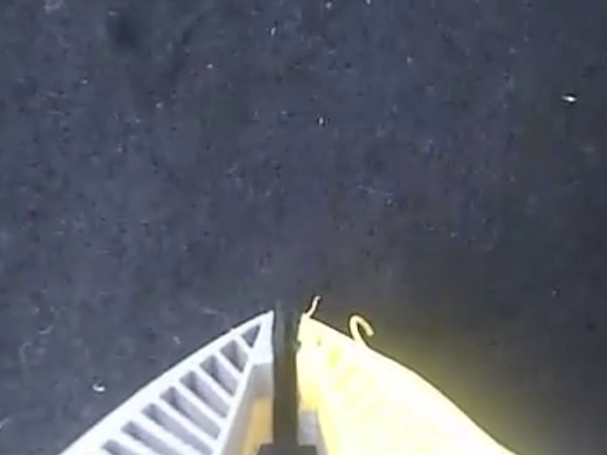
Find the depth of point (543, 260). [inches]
Point (543, 260) sits about 5.2 in away.
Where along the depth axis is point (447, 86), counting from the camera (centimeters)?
Looks like 13.4 cm.
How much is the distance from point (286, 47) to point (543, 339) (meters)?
roughly 0.066 m
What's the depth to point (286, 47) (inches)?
5.4 in from the camera.
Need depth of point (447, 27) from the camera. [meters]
It's 0.135 m away.
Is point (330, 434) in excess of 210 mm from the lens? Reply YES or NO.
NO.
